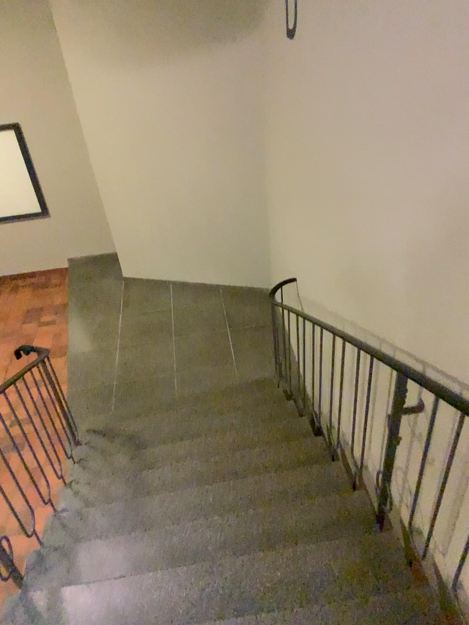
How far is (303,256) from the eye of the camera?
12.3ft

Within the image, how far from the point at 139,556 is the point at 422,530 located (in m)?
1.20

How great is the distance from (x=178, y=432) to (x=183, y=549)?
146 cm

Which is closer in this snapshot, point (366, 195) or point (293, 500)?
point (366, 195)

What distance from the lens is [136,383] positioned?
493 centimetres

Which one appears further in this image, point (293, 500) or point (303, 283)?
point (303, 283)

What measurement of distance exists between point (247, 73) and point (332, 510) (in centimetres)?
368

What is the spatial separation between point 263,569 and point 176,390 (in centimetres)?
264

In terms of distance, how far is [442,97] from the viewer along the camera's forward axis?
1.46 meters

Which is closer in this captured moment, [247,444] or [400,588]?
[400,588]

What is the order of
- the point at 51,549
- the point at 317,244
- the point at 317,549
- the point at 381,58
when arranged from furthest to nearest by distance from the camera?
the point at 317,244 → the point at 51,549 → the point at 317,549 → the point at 381,58

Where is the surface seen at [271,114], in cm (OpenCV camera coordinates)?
(30, -152, 412)

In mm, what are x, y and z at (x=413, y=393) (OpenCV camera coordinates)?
(699, 340, 2021)

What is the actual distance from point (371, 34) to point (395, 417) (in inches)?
58.0

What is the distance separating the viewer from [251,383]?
4586 millimetres

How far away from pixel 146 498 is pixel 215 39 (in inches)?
147

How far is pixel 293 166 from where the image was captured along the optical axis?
364 centimetres

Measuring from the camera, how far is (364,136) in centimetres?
216

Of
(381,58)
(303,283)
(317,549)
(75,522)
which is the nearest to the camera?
(381,58)

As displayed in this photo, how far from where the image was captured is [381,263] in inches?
86.0

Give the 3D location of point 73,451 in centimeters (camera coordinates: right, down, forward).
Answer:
(-113, 103, 365)

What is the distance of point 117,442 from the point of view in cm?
373

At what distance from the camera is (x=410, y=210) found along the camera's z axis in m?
1.79
